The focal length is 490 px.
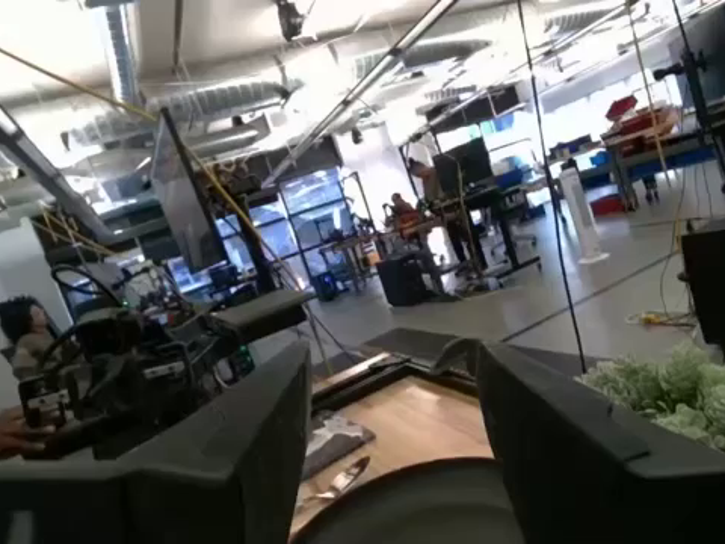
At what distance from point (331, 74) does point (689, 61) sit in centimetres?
315.2

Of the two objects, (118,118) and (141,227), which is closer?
(118,118)

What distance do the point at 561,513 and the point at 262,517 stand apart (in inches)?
1.82

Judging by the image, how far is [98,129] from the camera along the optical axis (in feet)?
14.15

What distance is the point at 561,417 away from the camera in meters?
0.07

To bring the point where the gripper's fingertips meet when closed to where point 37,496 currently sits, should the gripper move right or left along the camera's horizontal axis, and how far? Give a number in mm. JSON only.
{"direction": "left", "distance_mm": 32}

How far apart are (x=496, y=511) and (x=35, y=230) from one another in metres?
5.98

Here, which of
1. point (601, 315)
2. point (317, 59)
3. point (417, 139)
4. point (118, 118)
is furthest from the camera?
point (417, 139)

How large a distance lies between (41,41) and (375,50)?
9.128 ft

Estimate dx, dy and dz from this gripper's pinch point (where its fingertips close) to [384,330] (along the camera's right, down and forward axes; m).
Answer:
(0.206, 0.561, 4.759)

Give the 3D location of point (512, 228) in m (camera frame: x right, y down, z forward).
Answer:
(1.647, -0.471, 5.383)

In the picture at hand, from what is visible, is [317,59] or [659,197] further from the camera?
[659,197]

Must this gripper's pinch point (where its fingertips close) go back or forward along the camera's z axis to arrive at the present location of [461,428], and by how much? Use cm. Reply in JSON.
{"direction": "forward", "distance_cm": 49.4}

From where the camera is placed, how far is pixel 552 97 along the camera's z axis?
5.49 metres

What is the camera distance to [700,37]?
2627mm

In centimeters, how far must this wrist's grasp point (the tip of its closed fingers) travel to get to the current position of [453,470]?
40.9

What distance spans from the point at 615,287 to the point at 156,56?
4.14 m

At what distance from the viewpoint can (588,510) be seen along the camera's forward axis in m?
0.07

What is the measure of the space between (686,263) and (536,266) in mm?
2892

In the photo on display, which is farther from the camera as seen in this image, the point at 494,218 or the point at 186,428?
the point at 494,218

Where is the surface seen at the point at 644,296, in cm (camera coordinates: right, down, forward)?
(194.5, 17.3, 337.9)

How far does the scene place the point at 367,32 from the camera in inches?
184.93

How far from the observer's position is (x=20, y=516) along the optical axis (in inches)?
1.35

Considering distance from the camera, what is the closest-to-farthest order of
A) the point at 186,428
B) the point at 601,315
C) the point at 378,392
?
the point at 186,428 → the point at 378,392 → the point at 601,315

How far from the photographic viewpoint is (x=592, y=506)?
69 mm

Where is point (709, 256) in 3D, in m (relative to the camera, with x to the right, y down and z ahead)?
(1.536, -0.070, 2.168)

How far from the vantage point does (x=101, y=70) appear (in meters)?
3.95
